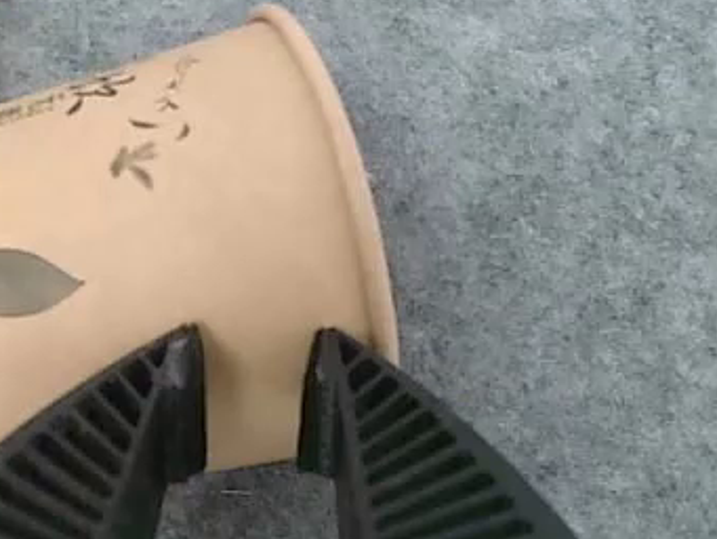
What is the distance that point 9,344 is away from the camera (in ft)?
0.443

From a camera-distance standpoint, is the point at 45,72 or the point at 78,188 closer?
the point at 78,188

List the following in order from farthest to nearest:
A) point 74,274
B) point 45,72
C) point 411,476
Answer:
point 45,72 > point 74,274 > point 411,476

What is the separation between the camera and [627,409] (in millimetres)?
214

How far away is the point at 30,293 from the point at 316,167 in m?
0.046

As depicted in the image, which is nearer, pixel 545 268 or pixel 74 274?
pixel 74 274

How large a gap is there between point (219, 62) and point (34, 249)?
0.042 meters

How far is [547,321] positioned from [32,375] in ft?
0.391

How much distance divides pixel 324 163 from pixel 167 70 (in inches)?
1.27

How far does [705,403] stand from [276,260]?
0.120 m

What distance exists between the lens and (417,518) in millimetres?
98

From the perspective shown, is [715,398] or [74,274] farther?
[715,398]

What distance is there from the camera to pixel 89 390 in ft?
0.362

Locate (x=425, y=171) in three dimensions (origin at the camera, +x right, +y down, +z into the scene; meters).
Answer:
(0.016, -0.023, 0.223)

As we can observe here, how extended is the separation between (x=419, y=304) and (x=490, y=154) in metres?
0.043

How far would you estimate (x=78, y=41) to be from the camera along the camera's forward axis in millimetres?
213

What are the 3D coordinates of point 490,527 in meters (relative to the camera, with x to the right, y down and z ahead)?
(0.012, 0.025, 0.097)

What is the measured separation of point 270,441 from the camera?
0.153 metres

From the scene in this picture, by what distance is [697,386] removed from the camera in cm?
22.0

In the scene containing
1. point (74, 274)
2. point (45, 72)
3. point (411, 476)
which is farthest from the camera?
point (45, 72)

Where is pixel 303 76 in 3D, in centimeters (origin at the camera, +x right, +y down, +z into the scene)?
(-0.8, -3.0, 14.6)

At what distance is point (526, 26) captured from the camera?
0.802 ft

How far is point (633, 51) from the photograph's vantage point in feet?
0.817
